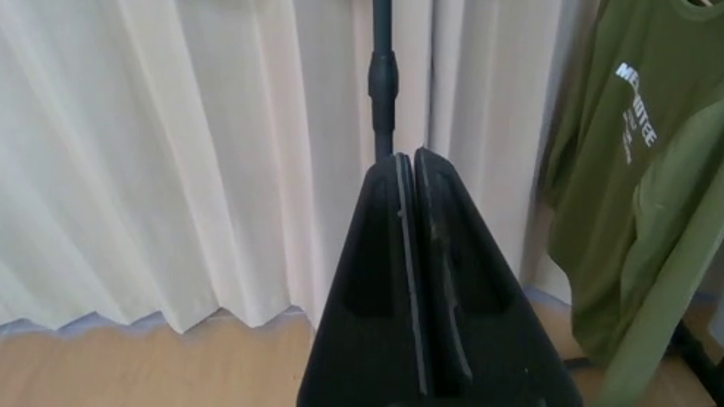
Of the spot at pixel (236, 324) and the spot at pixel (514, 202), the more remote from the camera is the spot at pixel (236, 324).
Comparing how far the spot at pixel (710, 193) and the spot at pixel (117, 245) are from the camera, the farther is the spot at pixel (117, 245).
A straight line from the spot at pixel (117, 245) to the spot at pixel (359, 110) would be 23.9 inches long.
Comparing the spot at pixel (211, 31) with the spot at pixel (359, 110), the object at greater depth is the spot at pixel (359, 110).
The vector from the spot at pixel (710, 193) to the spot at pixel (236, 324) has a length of 43.3 inches.
